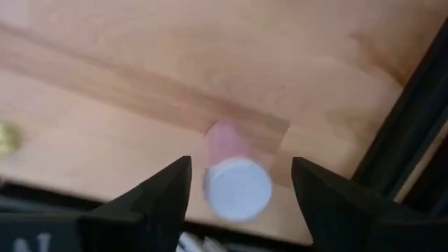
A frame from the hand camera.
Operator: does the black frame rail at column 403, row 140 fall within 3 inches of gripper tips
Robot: no
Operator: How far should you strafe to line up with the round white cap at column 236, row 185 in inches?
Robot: 0.2 inches to the left
